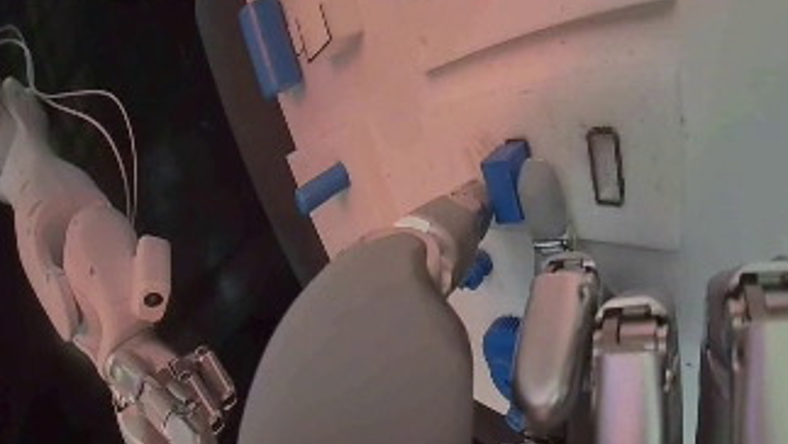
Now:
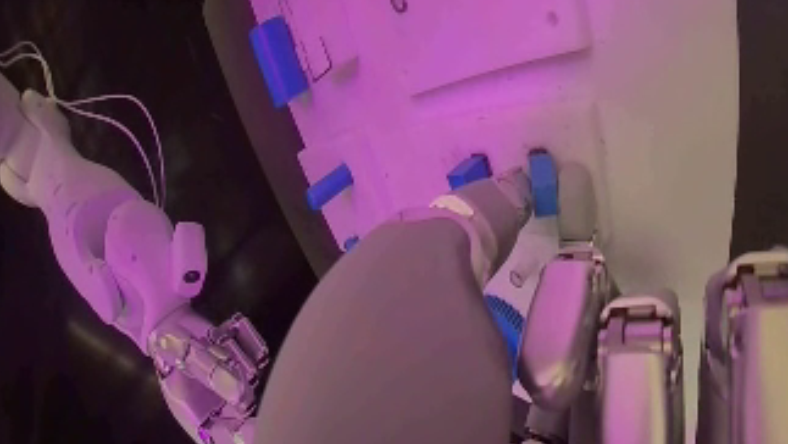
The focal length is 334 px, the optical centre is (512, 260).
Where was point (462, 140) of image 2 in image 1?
[494, 123]
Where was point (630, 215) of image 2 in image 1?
[710, 215]
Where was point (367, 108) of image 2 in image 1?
[371, 92]
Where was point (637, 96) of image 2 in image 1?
[732, 64]
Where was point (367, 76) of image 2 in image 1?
[373, 52]
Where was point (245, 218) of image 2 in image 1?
[233, 231]
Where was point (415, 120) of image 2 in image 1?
[433, 102]
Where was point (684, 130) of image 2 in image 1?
[784, 108]
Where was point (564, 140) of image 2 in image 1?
[638, 115]
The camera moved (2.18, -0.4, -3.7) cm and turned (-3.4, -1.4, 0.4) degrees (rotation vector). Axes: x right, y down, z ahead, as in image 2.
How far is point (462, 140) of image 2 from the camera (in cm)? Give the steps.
In image 1: (494, 123)
Lens distortion: too large to triangulate
Depth ~ 17.4 cm
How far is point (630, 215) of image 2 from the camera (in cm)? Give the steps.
In image 1: (710, 215)
Lens distortion: too large to triangulate
Depth ~ 14.3 cm
